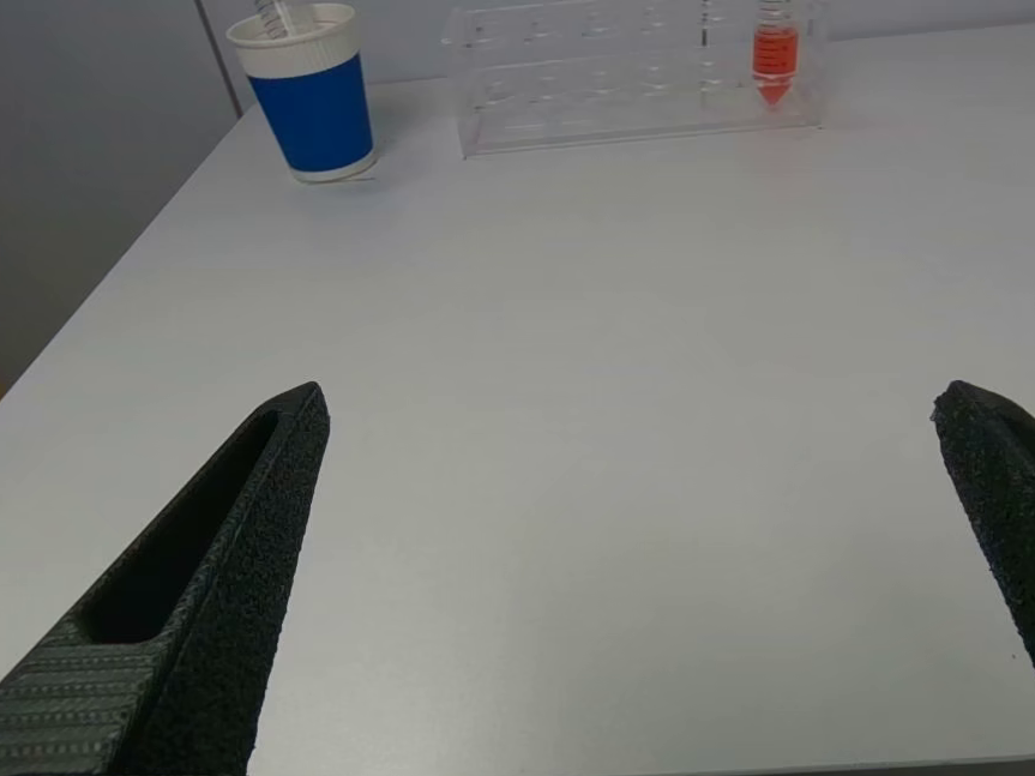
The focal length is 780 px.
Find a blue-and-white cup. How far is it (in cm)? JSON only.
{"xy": [301, 67], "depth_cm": 46.1}
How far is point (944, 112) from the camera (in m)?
0.512
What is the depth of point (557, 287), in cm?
39.1
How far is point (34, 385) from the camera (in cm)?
37.4
